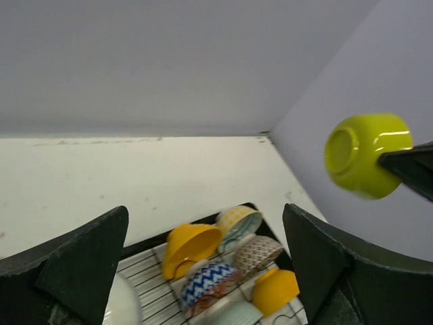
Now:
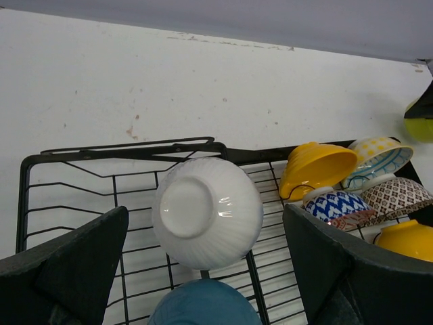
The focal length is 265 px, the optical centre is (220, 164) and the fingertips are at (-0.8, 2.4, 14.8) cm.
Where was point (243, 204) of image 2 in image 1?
[122, 309]
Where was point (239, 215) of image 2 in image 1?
[118, 321]
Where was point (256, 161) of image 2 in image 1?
[139, 250]
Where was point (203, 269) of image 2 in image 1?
out of view
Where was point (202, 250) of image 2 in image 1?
out of view
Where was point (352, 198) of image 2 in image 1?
[221, 266]
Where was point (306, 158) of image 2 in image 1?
[180, 241]
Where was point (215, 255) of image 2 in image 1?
out of view
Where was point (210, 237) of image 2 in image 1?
out of view
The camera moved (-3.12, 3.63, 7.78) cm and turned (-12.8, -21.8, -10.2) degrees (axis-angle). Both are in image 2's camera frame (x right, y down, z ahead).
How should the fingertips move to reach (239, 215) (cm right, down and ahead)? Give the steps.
Same point in image 1: (118, 321)
Lens distortion: small, but the point shifts too little to triangulate reliably
Depth by eye ~ 23.6 cm
Right of the camera = (x - centre x) * depth / focal length = (239 - 220) * 23.6 / 265 = 1.7 cm
Down from the camera = (y - centre y) * depth / focal length = (215 - 164) * 23.6 / 265 = 4.5 cm
From the fingertips = (right, down, depth) - fingertips = (1.7, 4.5, 23.6) - (-0.8, 2.4, 14.8) = (2.5, 2.1, 8.8) cm
Between the fingers? no
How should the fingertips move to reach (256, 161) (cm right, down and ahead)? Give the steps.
Same point in image 1: (139, 250)
Lens distortion: small, but the point shifts too little to triangulate reliably
Depth by eye ~ 40.8 cm
Right of the camera = (x - centre x) * depth / focal length = (256 - 220) * 40.8 / 265 = 5.5 cm
Down from the camera = (y - centre y) * depth / focal length = (161 - 164) * 40.8 / 265 = -0.5 cm
From the fingertips = (right, down, depth) - fingertips = (5.5, -0.5, 40.8) - (-0.8, 2.4, 14.8) = (6.3, -2.9, 26.0) cm
Between the fingers? no
